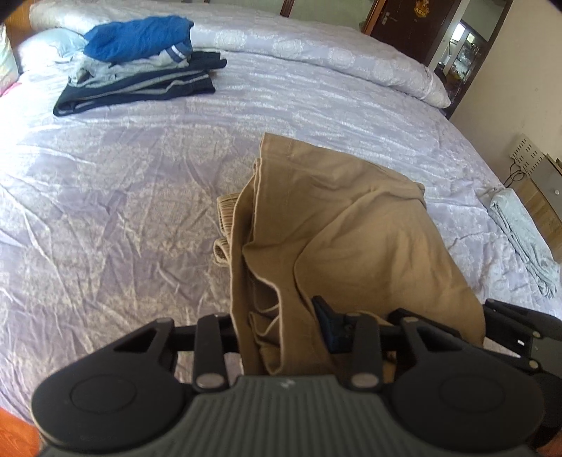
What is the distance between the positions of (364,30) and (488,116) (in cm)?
121.8

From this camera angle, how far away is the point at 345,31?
103.9 cm

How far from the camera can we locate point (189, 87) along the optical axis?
15.21 inches

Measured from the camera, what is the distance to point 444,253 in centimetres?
16.6

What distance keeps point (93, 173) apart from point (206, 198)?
15.2cm

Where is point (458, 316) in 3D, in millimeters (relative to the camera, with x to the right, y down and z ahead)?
(114, 50, 143)

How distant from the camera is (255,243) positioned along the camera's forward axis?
145 mm

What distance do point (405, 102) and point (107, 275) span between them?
1036 millimetres

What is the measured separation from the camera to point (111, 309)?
0.164 m

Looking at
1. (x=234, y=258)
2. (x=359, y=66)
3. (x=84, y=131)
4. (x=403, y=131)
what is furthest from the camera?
(x=359, y=66)

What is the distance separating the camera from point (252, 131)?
376 mm

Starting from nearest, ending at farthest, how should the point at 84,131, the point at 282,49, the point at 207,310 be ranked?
the point at 207,310, the point at 84,131, the point at 282,49

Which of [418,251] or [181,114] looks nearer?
[418,251]

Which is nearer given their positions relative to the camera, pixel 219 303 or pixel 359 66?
pixel 219 303

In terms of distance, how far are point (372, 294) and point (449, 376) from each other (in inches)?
4.24

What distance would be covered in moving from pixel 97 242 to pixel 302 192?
18.7 cm

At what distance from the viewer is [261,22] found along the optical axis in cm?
78.7

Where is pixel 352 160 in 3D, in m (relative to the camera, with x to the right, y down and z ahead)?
(0.050, -0.062, 0.189)

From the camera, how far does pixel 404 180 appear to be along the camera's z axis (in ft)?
0.658

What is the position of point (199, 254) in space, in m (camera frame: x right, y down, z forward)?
(-0.077, 0.011, 0.220)

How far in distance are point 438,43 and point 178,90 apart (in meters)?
2.900

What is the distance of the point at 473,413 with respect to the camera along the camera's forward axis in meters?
0.039

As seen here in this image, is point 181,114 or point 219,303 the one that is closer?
point 219,303
